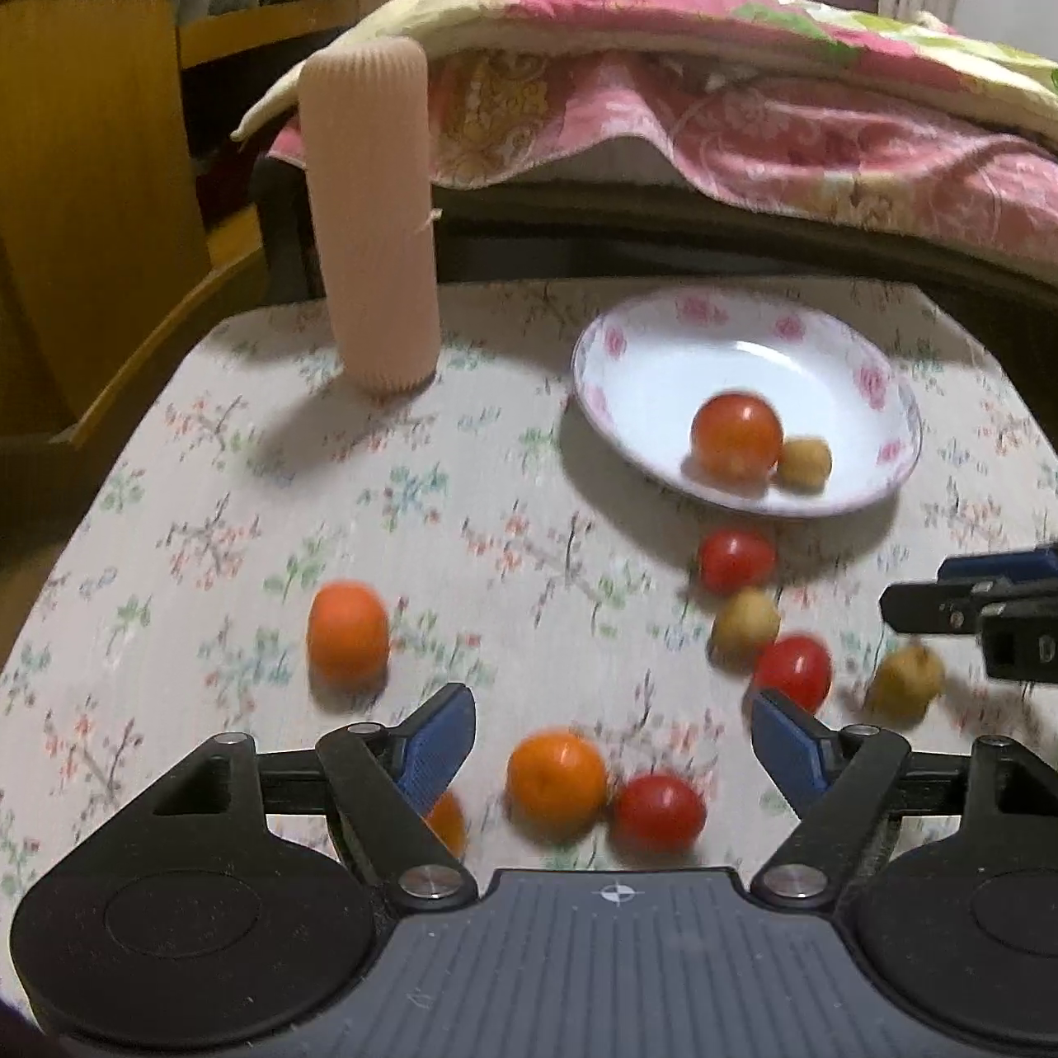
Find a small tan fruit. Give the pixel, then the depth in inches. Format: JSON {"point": [802, 464], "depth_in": 10.8}
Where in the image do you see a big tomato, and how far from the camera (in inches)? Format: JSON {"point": [736, 435], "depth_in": 10.2}
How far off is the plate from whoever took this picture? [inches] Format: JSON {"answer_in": 12.3}
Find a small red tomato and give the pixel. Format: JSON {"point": [658, 813]}
